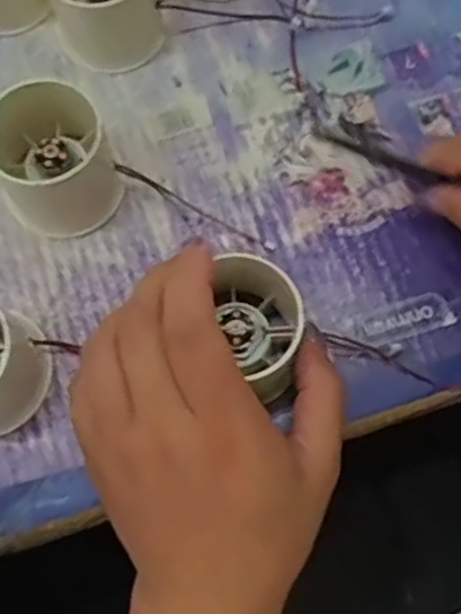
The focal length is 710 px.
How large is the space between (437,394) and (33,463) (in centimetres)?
17.6

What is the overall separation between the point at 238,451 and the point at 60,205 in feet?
0.505

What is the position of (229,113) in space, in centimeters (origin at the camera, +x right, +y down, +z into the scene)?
(-0.1, -9.7, 34.8)

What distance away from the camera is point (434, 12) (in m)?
0.365

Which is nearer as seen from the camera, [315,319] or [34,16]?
[315,319]

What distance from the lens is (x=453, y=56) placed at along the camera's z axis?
0.358 m

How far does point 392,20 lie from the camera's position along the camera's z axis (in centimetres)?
36.2

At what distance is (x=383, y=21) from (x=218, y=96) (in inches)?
3.80

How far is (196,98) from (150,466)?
0.620 feet

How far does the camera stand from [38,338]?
315 millimetres

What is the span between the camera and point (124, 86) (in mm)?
354

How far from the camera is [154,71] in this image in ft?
1.169

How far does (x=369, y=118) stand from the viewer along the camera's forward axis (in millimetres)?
348

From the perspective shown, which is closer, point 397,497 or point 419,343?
point 419,343

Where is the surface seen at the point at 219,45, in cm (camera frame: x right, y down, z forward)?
(-0.6, -13.5, 36.0)

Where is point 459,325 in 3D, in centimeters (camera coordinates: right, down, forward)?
(10.3, 0.8, 31.8)

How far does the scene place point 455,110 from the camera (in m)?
0.350

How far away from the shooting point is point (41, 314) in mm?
320

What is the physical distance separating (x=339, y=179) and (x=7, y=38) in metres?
0.186

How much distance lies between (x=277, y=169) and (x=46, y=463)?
0.171 m
